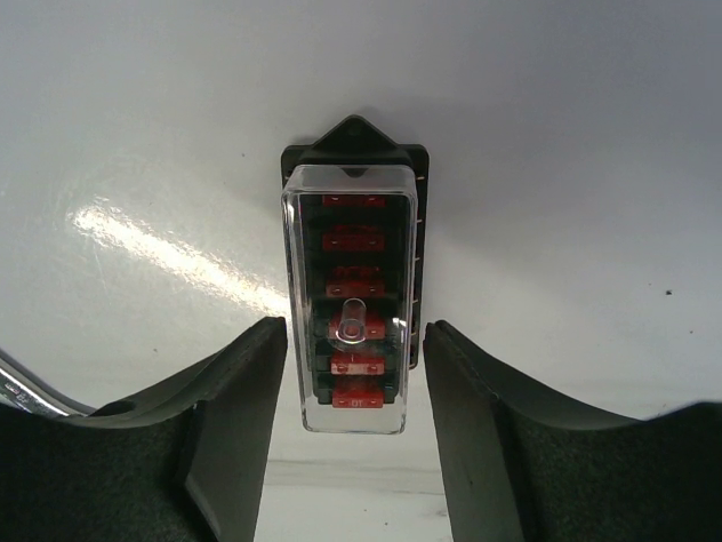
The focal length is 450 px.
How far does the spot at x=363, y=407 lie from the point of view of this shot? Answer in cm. 16.4 centimetres.
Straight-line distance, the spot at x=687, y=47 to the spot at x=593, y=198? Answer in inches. 2.1 inches.
